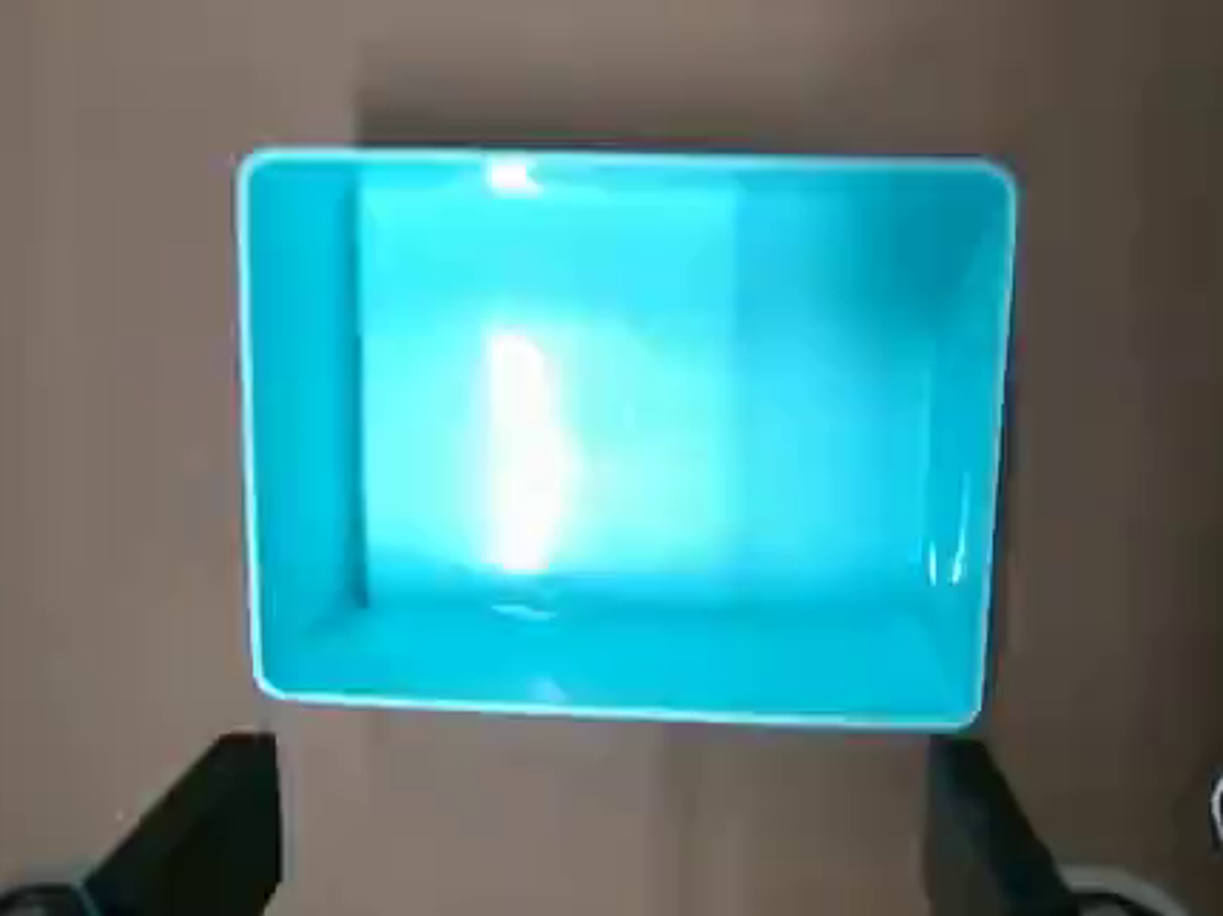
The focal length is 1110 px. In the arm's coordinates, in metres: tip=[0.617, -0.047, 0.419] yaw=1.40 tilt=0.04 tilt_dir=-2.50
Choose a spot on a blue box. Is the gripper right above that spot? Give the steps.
Blue box: pixel (621, 433)
Going straight down, the gripper lands at: (689, 416)
Error right in the picture ≈ -0.035 m
Error up in the picture ≈ -0.009 m
Picture right, in the arm's axes = (cos(yaw), sin(yaw)) = (cos(1.40), sin(1.40)) = (0.170, 0.985)
Picture up, in the arm's axes = (-sin(yaw), cos(yaw)) = (-0.985, 0.170)
Move = error right * picture right + error up * picture up = -0.035 * (0.170, 0.985) + (-0.009) * (-0.985, 0.170) = (0.003, -0.036) m
New position = tip + move = (0.617, -0.047) + (0.003, -0.036) = (0.620, -0.083) m
Distance to move = sqrt(0.003^2 + (-0.036)^2) = 0.036 m
Lined up (within 0.02 m)? 0.036 >= 0.02, so no
